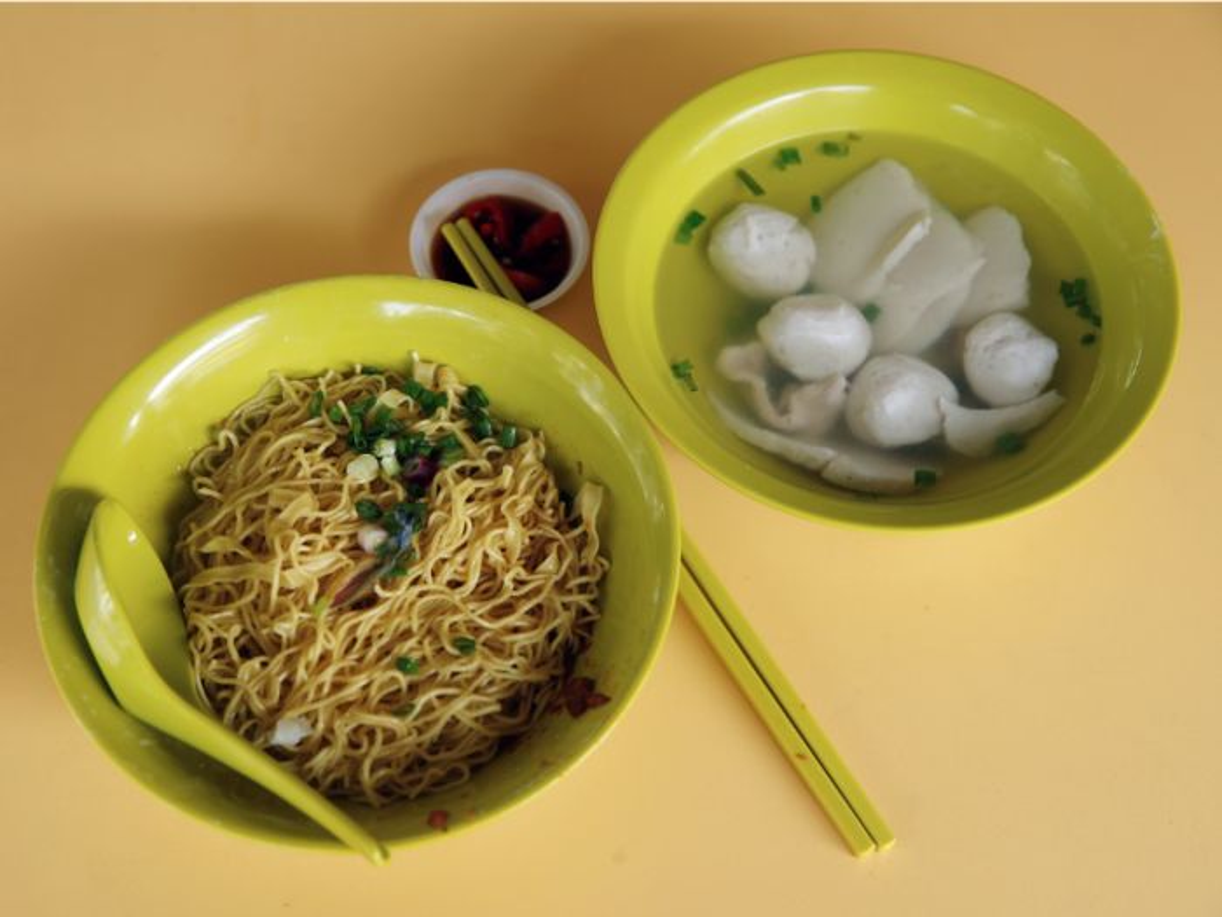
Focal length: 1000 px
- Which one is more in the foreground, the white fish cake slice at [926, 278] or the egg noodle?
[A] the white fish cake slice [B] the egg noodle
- [B] the egg noodle
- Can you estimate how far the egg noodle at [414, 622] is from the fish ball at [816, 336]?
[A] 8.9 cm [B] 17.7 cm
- [B] 17.7 cm
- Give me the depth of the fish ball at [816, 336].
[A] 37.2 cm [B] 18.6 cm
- [A] 37.2 cm
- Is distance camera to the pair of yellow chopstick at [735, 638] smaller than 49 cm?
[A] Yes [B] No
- [A] Yes
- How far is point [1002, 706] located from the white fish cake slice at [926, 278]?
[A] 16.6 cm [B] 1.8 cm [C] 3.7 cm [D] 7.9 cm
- [A] 16.6 cm
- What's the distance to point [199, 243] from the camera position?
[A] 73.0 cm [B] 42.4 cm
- [B] 42.4 cm
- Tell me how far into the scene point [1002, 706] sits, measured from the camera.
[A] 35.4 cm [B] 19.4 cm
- [A] 35.4 cm
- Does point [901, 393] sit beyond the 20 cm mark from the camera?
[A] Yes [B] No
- [A] Yes
